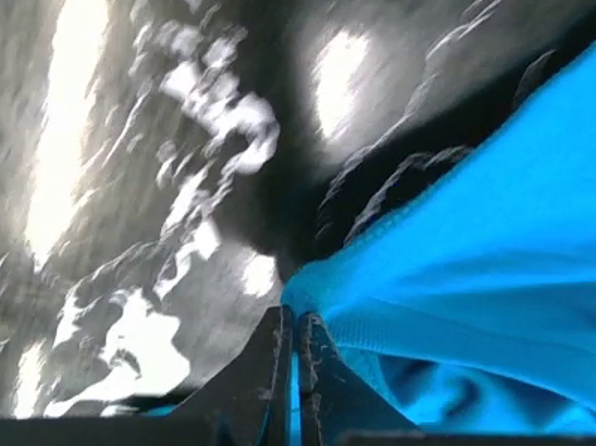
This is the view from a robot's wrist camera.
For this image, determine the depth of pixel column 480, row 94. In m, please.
0.145
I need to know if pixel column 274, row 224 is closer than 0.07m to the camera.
no
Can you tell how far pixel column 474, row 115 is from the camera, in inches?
5.8
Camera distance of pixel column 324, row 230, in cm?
16.0
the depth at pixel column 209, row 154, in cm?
14.6
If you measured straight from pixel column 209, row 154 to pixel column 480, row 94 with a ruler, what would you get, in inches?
2.7
